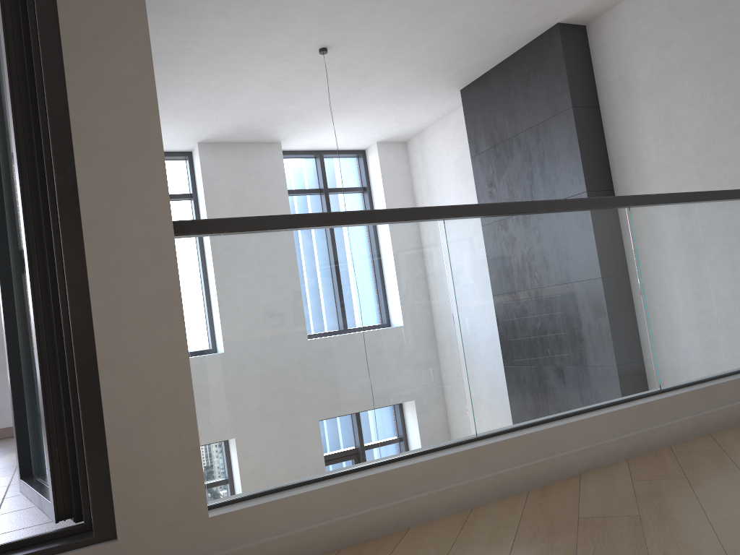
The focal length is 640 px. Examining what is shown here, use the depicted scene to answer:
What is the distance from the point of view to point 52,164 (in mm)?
1917

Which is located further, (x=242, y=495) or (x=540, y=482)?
(x=540, y=482)

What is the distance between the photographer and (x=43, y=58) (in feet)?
6.13

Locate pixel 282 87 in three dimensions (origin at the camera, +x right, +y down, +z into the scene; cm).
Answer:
(-83, -179, 602)

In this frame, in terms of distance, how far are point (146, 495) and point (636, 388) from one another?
2.06 meters

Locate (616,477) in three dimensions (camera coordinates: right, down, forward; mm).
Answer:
(911, 740, 2374)

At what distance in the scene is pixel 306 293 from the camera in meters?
2.19

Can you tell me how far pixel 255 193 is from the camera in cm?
752

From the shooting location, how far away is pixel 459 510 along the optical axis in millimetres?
2226

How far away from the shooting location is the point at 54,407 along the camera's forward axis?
6.31 ft

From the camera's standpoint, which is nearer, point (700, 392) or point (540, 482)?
point (540, 482)

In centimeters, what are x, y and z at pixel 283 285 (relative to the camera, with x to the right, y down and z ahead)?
(-29, 3, 216)

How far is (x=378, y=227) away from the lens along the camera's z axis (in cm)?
235

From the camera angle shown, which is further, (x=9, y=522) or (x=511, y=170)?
(x=511, y=170)

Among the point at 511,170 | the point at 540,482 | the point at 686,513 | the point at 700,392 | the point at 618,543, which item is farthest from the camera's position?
the point at 511,170

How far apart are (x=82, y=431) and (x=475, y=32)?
15.4 ft

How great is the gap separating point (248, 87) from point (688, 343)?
442cm

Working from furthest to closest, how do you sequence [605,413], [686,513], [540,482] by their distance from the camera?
[605,413], [540,482], [686,513]

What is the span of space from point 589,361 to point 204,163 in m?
5.63

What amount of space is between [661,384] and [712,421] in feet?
0.87

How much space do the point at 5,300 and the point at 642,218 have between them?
2735mm

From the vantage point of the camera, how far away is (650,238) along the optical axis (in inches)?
117

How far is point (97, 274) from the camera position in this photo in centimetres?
183
